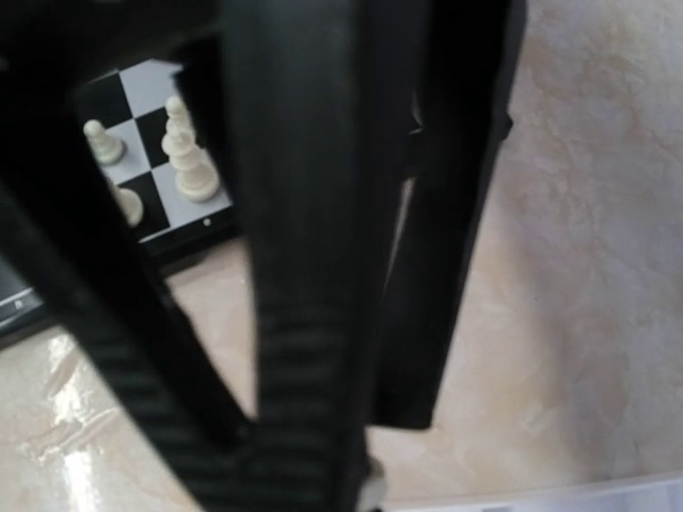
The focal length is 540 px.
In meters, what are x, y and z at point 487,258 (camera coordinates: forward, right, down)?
(0.255, 0.072, 0.001)

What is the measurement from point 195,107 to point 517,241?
0.649 ft

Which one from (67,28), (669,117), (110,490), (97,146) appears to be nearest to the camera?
(67,28)

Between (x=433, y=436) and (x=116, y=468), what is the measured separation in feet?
0.460

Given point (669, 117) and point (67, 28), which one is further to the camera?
point (669, 117)

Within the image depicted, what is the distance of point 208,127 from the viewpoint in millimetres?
96

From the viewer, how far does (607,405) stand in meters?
0.234

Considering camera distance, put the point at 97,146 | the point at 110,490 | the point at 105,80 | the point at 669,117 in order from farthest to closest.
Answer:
the point at 669,117 → the point at 105,80 → the point at 97,146 → the point at 110,490

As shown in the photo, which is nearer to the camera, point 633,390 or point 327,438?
point 327,438

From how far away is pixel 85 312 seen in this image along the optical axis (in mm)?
55

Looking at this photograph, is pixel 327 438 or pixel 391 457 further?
pixel 391 457

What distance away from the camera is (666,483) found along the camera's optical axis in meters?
0.222

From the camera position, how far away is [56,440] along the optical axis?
22.4 cm

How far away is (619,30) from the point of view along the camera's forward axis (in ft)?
0.995

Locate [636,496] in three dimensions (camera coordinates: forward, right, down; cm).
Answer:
(22.0, 13.9, 11.1)

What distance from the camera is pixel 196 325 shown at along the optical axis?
9.53 inches

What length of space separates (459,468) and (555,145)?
17.2cm

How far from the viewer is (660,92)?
29.0 centimetres

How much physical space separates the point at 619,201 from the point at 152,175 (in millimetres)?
236

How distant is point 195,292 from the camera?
24.7cm

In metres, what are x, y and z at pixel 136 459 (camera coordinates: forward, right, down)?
(0.223, -0.088, 0.089)

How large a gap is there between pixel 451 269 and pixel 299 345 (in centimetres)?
4.1

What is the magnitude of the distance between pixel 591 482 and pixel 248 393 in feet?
0.528
